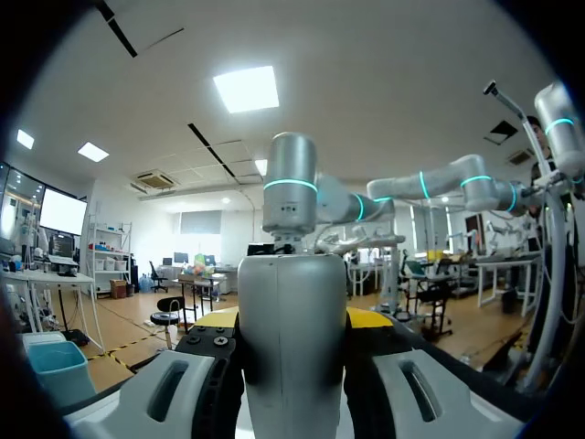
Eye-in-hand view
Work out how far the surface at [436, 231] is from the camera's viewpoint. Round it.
394 cm.
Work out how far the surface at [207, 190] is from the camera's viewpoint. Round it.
404 cm.
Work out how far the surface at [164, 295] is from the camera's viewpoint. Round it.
363 cm.
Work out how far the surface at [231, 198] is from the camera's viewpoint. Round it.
458 cm.
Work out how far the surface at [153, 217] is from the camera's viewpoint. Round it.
440 cm.
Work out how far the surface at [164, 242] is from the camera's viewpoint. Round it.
478 cm.
